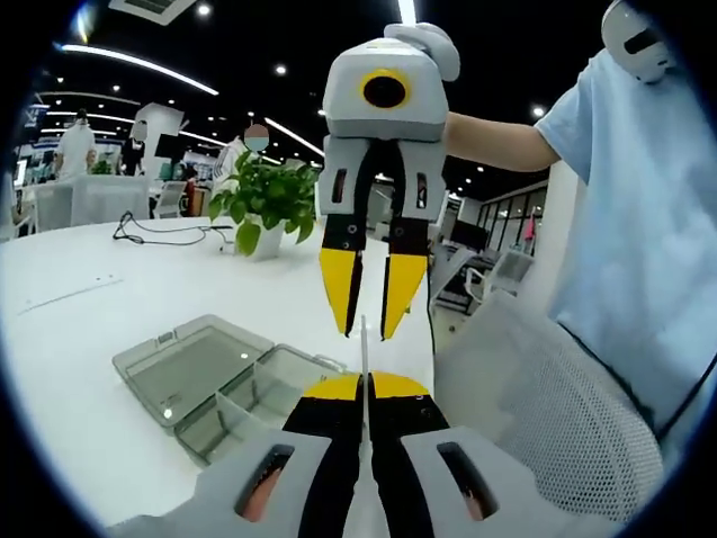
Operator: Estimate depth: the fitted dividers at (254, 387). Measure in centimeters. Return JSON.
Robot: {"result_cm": 19.7}
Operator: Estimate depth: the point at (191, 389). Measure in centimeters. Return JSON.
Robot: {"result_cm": 15.3}
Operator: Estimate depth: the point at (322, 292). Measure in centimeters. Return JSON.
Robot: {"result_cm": 54.7}
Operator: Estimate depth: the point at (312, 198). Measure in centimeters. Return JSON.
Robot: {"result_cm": 65.7}
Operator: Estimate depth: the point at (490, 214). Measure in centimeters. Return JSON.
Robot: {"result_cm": 540.8}
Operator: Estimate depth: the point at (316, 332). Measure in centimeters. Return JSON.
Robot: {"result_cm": 36.9}
